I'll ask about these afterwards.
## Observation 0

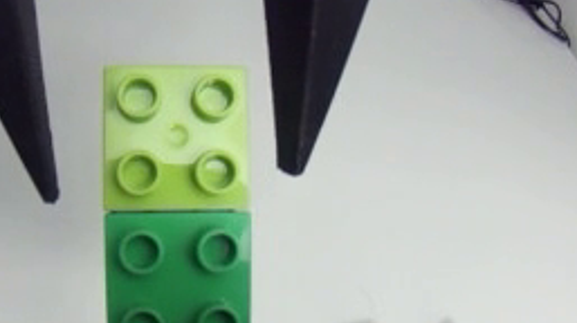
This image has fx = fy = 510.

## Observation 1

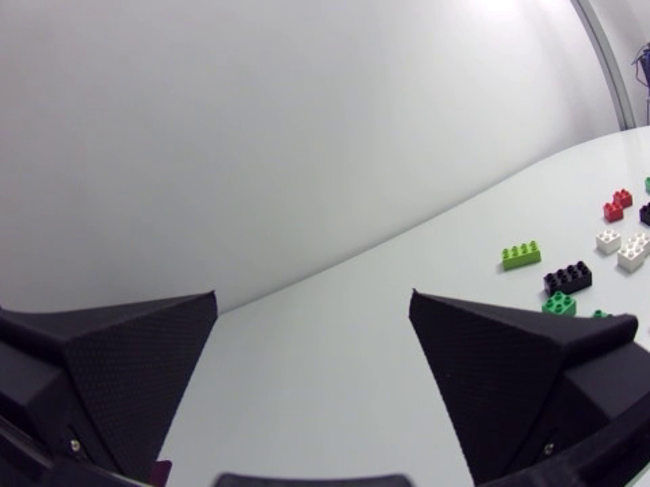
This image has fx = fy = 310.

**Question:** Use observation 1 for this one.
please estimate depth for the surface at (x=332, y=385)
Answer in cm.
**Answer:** 36.6 cm

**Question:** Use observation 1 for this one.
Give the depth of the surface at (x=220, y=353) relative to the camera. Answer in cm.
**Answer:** 57.6 cm

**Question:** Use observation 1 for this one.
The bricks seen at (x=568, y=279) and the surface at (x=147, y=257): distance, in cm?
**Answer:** 91.8 cm

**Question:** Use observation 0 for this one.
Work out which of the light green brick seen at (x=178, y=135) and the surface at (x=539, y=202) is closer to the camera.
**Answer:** the light green brick seen at (x=178, y=135)

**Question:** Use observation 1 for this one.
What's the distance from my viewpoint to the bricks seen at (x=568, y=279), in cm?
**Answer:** 28.6 cm

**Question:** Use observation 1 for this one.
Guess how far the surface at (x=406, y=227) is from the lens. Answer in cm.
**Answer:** 82.0 cm

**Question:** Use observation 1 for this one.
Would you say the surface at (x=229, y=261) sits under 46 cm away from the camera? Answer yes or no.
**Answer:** no

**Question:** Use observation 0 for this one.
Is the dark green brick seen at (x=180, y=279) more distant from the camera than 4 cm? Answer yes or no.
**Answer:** yes

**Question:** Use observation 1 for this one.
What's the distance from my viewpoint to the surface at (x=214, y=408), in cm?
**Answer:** 39.6 cm

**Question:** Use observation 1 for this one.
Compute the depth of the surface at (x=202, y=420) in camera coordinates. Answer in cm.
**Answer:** 37.7 cm

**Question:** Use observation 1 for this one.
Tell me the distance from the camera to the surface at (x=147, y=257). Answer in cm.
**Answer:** 75.5 cm

